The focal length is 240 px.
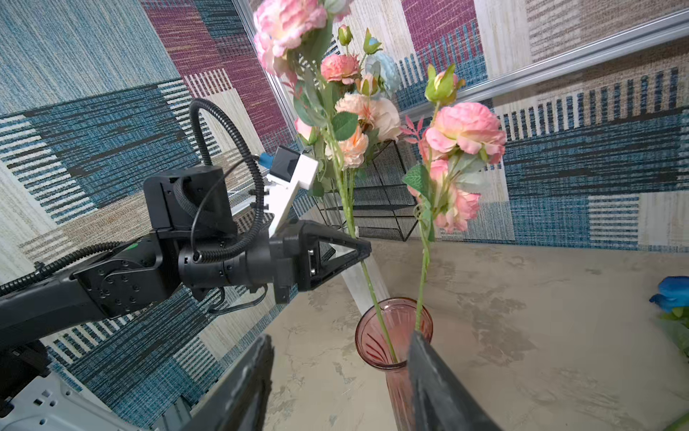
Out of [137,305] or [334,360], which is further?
[334,360]

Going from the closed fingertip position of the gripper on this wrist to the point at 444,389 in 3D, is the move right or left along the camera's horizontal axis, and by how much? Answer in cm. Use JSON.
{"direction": "right", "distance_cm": 3.0}

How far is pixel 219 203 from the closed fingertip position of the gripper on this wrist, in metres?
0.201

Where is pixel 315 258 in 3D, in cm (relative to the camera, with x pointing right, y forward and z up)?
(-2.7, 26.1, -4.6)

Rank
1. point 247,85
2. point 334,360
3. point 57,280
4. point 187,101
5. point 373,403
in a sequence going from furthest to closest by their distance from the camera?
point 247,85
point 187,101
point 334,360
point 373,403
point 57,280

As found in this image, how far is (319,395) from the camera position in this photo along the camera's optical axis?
1.660 feet

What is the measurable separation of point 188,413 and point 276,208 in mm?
690

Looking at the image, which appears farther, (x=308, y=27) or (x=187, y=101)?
(x=187, y=101)

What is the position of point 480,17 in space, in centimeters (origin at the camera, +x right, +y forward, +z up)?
(27.4, 47.3, 35.7)

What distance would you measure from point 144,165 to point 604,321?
1.020 meters

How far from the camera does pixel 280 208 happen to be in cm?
25.0

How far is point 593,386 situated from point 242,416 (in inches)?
20.14

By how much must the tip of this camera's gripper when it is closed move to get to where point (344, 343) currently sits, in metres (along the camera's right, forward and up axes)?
(0.011, 0.497, -0.248)

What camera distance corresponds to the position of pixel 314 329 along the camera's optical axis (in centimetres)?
67.4

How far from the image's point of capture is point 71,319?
0.732 feet

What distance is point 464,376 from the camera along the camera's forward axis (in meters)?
0.424

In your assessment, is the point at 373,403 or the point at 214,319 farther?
the point at 214,319

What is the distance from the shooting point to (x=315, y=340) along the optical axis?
0.638m

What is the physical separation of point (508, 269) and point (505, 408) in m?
0.296

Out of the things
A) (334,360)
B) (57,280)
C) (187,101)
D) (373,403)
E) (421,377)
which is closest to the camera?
(421,377)

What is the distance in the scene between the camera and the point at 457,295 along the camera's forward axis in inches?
22.44

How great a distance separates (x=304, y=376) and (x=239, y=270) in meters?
0.439

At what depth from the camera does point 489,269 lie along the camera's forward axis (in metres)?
0.597

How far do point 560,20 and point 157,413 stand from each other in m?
1.198

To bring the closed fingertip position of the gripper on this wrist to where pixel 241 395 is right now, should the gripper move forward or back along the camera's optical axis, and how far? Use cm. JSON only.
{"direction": "back", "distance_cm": 2.9}

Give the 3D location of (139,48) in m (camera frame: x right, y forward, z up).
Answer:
(-0.521, 0.624, 0.397)

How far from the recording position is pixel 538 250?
582 mm
